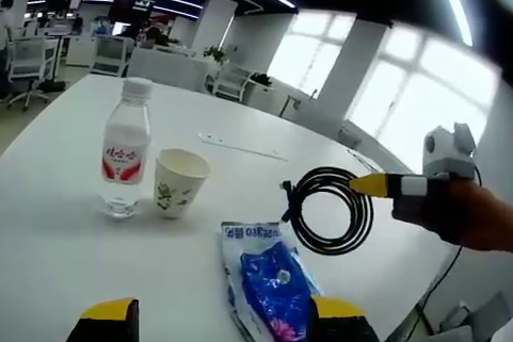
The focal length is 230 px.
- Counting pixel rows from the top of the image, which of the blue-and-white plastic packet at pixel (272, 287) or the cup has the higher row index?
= the blue-and-white plastic packet
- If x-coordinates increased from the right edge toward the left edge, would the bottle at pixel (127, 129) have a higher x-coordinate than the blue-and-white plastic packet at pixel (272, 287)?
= yes
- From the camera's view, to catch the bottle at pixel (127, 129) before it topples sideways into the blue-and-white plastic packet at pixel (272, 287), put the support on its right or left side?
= right
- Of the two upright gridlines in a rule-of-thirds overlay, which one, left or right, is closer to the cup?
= left
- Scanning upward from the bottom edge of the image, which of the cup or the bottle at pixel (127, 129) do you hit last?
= the bottle
